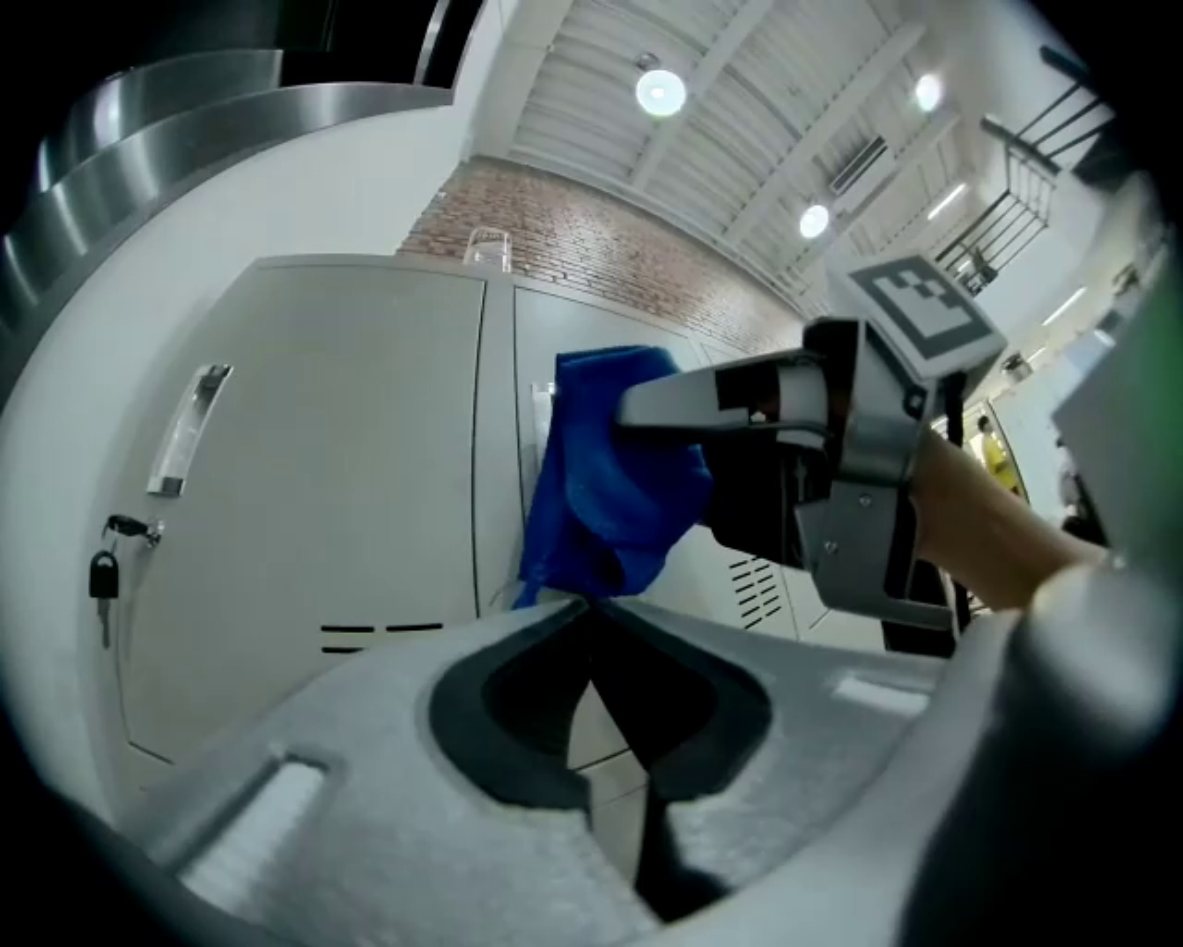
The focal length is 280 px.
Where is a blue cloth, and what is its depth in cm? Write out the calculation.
Pixel: (618, 498)
Edges: (542, 468), (707, 499)
Size in pixels = sqrt((707 - 542)^2 + (499 - 468)^2) = 168 px
True size ≈ 9.3 cm
Depth = focal length * true size / size in pixels = 280 * 9.3 / 168 = 15.5 cm
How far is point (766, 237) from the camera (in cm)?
315.2
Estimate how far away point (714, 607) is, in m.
0.20
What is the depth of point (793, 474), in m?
0.13
